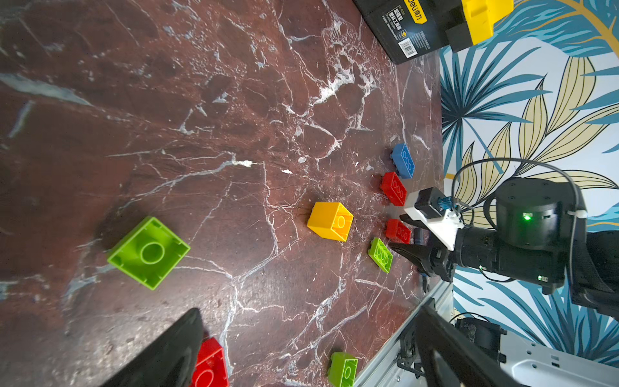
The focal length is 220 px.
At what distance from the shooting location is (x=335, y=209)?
24.6 cm

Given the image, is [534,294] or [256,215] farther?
[534,294]

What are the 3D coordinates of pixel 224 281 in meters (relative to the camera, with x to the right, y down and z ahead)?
(-0.076, 0.074, 0.195)

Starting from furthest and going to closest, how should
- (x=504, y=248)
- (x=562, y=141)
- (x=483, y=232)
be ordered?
(x=562, y=141) > (x=483, y=232) > (x=504, y=248)

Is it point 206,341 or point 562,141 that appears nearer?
point 206,341

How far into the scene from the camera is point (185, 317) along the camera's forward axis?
0.280ft

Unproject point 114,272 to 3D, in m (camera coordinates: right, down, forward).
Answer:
(-0.130, 0.049, 0.144)

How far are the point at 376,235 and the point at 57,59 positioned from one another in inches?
15.77

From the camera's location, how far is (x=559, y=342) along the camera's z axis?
57.2 centimetres

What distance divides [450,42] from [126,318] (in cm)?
52.5

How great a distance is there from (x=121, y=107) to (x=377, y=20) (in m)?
0.39

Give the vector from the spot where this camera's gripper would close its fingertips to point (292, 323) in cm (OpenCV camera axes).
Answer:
(-1.9, 9.0, 15.4)

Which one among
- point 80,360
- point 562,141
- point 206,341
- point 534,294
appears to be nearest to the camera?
point 80,360

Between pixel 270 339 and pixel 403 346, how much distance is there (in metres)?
0.34

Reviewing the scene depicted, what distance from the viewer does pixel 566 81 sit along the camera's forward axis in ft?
1.76

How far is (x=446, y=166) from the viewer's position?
0.73 metres

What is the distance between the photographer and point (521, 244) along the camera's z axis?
26.4 cm

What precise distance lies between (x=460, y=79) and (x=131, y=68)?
0.85m

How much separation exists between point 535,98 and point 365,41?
54.2cm

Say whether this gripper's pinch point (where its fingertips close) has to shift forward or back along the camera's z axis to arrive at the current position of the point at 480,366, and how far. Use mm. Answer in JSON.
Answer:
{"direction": "back", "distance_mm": 33}

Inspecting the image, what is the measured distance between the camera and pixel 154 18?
0.531 ft

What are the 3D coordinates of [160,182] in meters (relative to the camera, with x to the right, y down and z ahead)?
(-0.112, -0.008, 0.163)

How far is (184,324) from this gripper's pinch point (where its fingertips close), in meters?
0.05

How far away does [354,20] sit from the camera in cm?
35.0

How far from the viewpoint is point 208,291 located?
0.608ft

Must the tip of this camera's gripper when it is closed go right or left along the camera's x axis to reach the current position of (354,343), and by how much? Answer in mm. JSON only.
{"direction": "right", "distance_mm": 69}

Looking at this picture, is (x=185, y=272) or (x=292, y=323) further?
(x=292, y=323)
